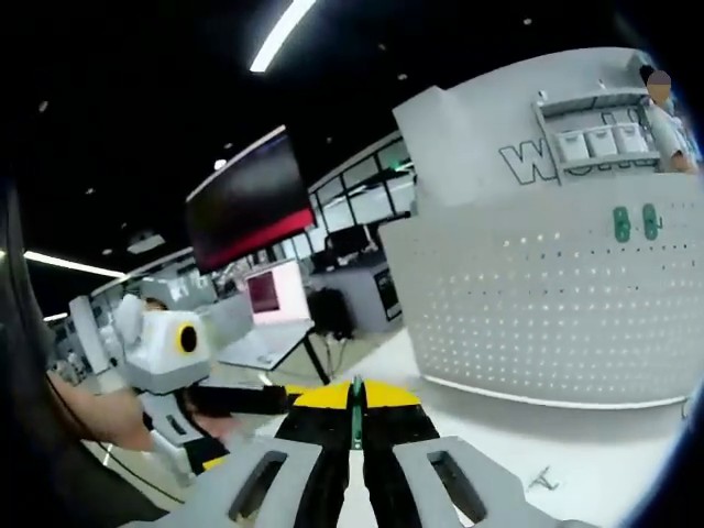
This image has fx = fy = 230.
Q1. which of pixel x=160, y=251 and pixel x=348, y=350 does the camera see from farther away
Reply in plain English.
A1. Measured from the camera, the farther of pixel x=160, y=251 and pixel x=348, y=350 is pixel x=160, y=251.

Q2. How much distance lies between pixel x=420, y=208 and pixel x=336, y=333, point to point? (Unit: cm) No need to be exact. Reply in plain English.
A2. The segment joining pixel x=420, y=208 and pixel x=336, y=333 has a length of 180 cm.

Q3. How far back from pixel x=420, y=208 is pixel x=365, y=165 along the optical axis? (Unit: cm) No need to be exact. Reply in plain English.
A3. Along the optical axis, pixel x=365, y=165 is offset behind pixel x=420, y=208 by 145 cm.

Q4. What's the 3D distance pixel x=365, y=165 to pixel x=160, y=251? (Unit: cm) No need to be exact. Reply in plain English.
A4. The estimated distance from pixel x=160, y=251 to pixel x=365, y=165 is 511 cm.

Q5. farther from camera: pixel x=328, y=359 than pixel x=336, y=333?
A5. Nope

